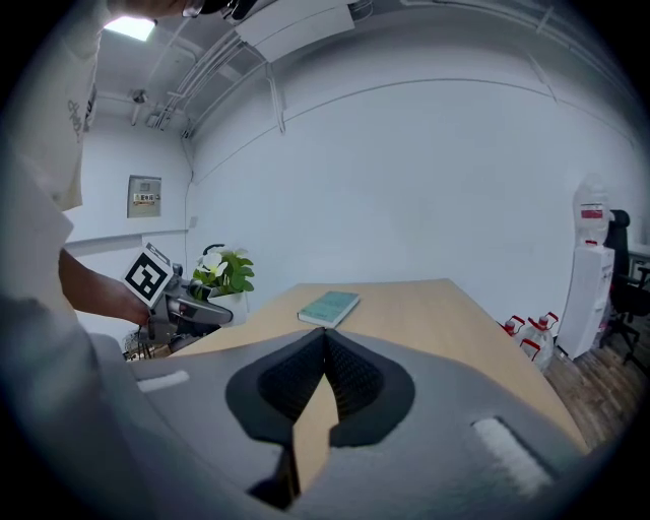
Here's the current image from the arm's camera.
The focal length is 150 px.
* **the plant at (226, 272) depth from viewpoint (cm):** 25.6
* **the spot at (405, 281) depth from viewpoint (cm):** 81.8
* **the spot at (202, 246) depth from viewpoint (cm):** 170.1
